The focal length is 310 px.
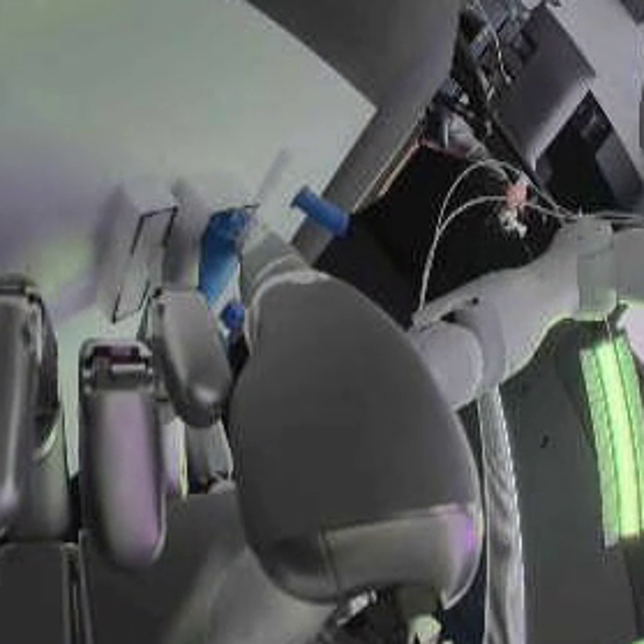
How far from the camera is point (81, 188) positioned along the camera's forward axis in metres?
0.072

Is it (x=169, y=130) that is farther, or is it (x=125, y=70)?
(x=169, y=130)

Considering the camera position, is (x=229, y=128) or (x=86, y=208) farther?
(x=229, y=128)

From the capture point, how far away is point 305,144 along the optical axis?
0.201 metres

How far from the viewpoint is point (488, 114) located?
0.642 m

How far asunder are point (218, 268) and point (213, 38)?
80mm

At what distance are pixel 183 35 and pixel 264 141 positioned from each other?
8.4cm

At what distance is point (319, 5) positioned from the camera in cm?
11.1

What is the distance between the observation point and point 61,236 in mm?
76

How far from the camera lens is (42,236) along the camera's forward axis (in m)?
0.068

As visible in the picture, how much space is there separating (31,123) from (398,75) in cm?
32.1

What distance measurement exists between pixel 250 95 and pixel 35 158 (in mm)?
89

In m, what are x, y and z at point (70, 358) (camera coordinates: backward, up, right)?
(-0.120, -0.016, -0.124)

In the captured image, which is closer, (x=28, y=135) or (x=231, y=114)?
(x=28, y=135)

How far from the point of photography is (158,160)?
0.096 meters

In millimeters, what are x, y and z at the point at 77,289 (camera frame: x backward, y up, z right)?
(-98, 10, -97)

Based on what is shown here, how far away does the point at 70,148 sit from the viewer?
60 mm

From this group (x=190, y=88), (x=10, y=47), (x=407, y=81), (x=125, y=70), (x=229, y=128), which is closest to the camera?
(x=10, y=47)

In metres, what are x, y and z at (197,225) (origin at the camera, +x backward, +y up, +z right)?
(-0.127, 0.035, -0.054)

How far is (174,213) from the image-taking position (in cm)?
10.8

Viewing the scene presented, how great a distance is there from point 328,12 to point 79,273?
5.71 inches

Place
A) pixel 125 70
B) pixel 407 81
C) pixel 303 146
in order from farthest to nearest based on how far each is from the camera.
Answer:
pixel 407 81 > pixel 303 146 > pixel 125 70

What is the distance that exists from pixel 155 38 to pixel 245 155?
8.5 cm
